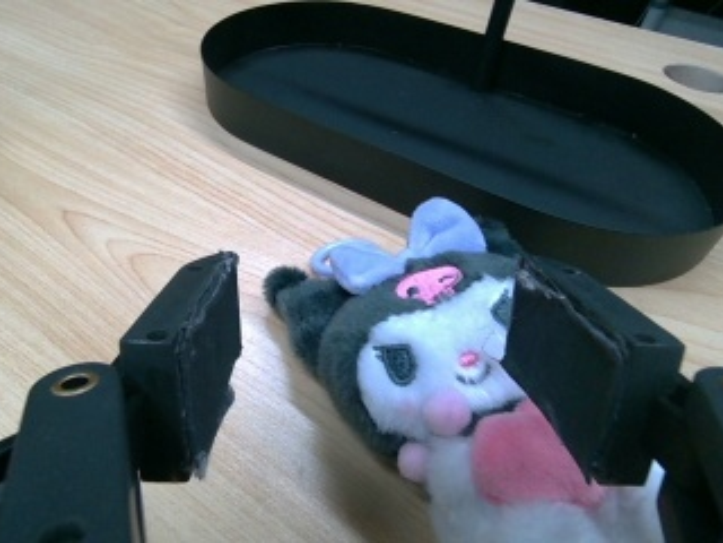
Can you see the toy? (yes/no)
Answer: Yes.
